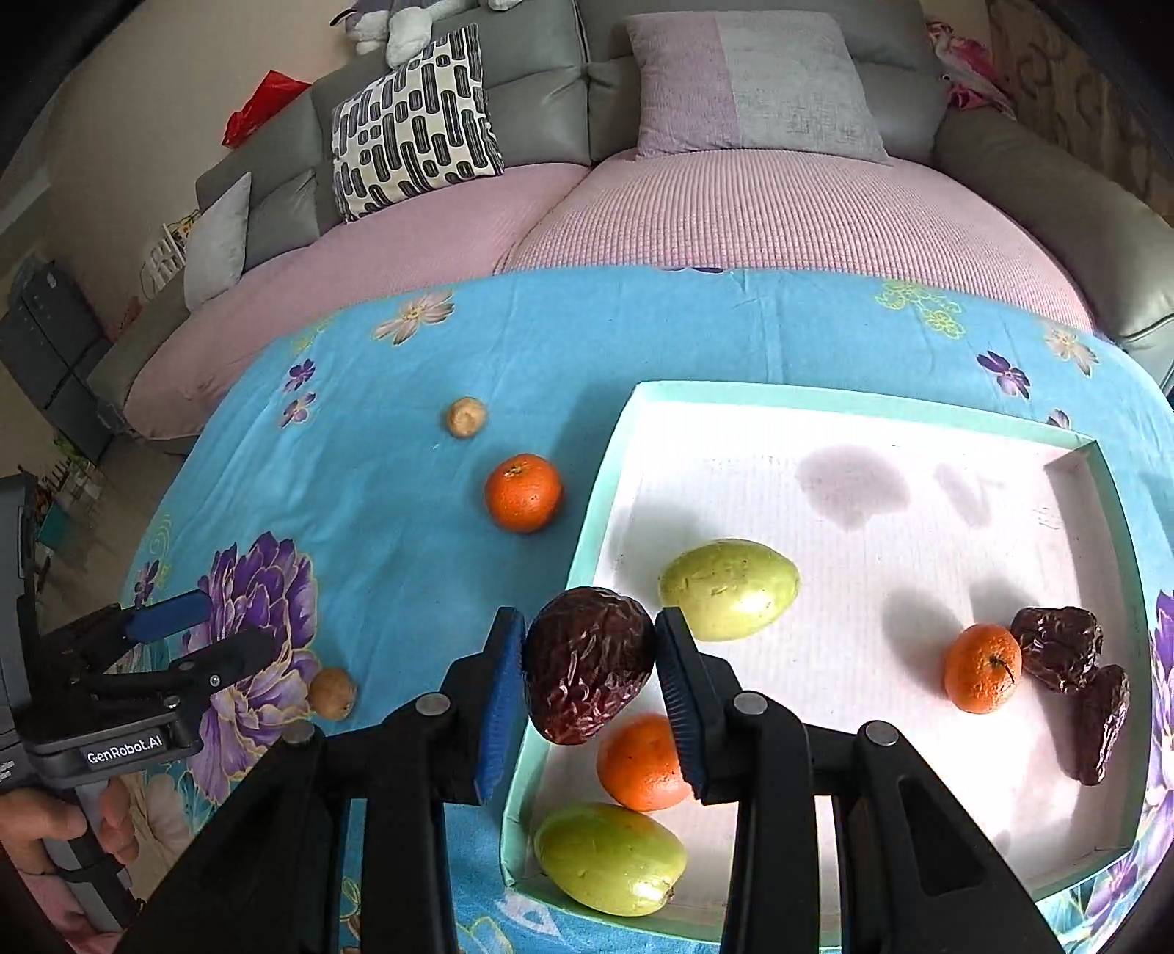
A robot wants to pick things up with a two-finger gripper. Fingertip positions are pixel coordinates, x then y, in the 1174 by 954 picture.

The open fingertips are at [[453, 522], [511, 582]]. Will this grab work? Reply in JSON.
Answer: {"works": false, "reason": "misses"}

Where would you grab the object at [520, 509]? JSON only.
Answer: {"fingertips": [[477, 531], [579, 470]]}

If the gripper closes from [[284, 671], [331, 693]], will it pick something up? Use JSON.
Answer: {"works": false, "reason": "finger_hits_object"}

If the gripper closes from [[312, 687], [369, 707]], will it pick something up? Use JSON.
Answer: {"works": true}

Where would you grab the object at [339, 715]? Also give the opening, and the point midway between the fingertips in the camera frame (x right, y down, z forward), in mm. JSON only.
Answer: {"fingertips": [[302, 727], [376, 654]], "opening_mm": 64, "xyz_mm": [-124, 94, 187]}

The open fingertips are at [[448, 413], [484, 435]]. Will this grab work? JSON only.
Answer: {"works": true}

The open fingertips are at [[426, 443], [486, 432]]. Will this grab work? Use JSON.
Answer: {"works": false, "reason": "slips"}

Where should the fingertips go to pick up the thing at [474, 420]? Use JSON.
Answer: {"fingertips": [[427, 451], [511, 393]]}

